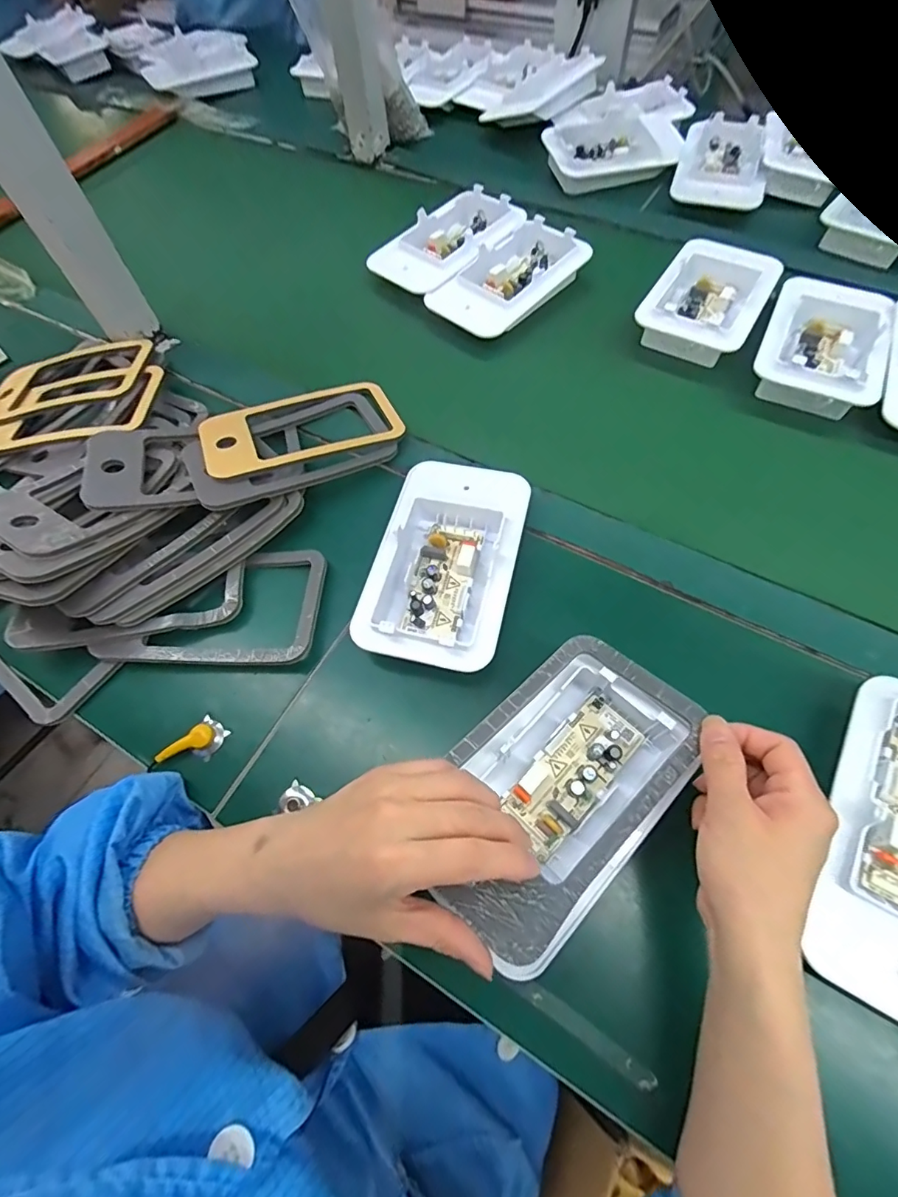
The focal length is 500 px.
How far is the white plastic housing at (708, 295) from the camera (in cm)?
51.6
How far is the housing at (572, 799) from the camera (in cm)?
29.8
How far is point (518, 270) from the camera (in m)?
0.53
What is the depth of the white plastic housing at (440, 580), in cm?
38.7
